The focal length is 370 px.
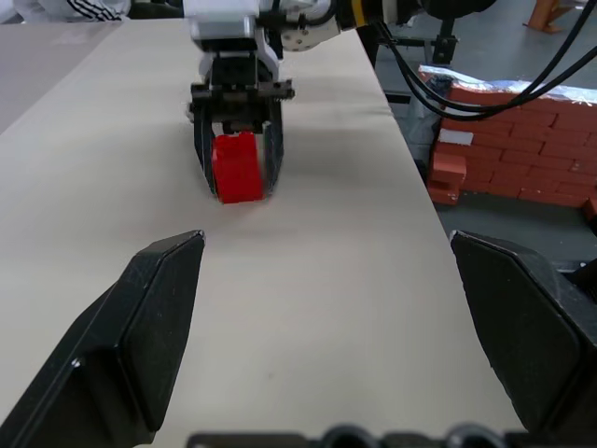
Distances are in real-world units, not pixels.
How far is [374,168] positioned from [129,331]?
262 millimetres

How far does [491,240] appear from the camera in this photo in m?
0.088

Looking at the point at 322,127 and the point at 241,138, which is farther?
the point at 322,127

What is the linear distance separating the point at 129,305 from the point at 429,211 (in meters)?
0.231

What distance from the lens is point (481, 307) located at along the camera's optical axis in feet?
0.286

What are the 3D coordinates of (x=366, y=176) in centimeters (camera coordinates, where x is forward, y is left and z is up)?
(28.9, -5.4, 3.8)

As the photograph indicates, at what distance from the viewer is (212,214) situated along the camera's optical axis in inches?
10.25

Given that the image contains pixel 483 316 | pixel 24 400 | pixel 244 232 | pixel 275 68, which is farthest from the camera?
pixel 275 68

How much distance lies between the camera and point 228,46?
266 mm

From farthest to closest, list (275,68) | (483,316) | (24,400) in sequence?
(275,68), (483,316), (24,400)

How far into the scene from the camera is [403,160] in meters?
0.307

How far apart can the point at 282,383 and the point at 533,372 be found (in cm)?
12.3

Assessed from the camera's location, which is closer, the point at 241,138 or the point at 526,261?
the point at 526,261

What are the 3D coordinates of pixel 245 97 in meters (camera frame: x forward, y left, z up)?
(0.265, 0.037, 0.092)

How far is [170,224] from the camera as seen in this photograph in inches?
9.96

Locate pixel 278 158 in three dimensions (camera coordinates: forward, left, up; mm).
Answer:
(284, 15, 51)

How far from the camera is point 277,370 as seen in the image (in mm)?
175

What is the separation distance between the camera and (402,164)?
30.1cm

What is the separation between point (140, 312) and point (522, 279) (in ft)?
0.236

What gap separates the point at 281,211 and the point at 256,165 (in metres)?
0.036

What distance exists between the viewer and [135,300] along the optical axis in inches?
2.54

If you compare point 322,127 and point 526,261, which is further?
point 322,127

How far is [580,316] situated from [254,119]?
250 millimetres
